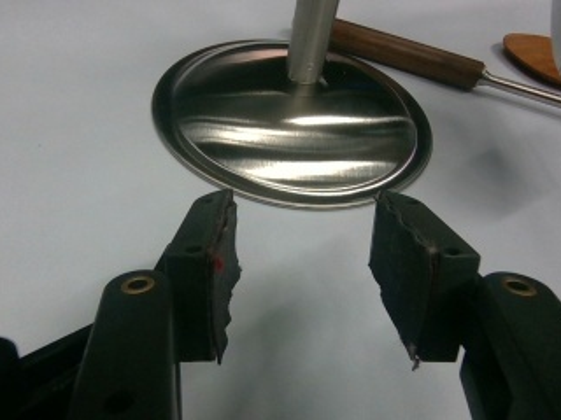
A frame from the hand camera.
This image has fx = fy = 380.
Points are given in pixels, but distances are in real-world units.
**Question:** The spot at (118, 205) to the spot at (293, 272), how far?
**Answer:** 2.8 inches

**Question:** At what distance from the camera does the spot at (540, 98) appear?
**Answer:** 9.4 inches

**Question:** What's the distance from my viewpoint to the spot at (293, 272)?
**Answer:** 5.3 inches

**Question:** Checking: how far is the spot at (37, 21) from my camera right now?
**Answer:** 8.8 inches

